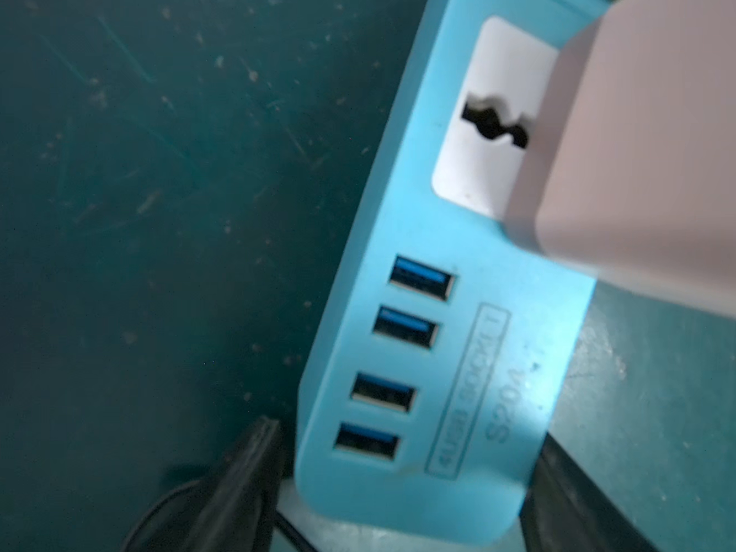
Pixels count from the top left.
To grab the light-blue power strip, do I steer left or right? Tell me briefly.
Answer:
right
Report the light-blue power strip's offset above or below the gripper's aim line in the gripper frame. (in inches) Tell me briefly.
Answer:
Estimate: 1.5 inches up.
